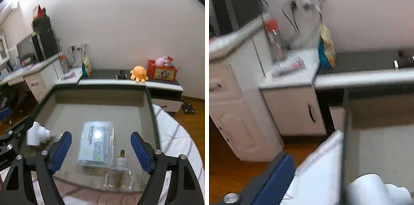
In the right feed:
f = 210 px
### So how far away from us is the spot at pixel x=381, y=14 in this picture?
107.8 centimetres

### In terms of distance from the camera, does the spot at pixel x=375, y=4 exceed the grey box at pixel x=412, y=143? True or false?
true

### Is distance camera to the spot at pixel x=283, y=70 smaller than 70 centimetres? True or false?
false

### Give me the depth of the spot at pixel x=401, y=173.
21.4 centimetres

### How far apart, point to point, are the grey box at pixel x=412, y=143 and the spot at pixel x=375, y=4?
103.3 centimetres

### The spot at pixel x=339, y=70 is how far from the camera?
108.0 centimetres

